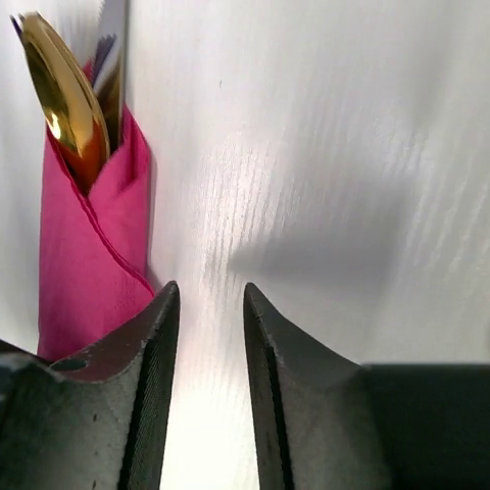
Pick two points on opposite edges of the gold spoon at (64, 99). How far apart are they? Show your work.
True span ≈ 2.0 cm
Endpoints: (43, 109), (91, 89)
Span in pixels = sqrt((91 - 43)^2 + (109 - 89)^2) = 52 px
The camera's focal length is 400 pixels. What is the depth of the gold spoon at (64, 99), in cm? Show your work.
Distance from the camera = focal length * true span / span in pixels = 400 * 2.0 / 52 = 15.4 cm
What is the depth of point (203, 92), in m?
0.148
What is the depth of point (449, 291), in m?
0.122
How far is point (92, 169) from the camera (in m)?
0.166
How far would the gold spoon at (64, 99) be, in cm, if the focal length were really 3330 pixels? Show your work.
Distance from the camera = focal length * true span / span in pixels = 3330 * 2.0 / 52 = 128.1 cm
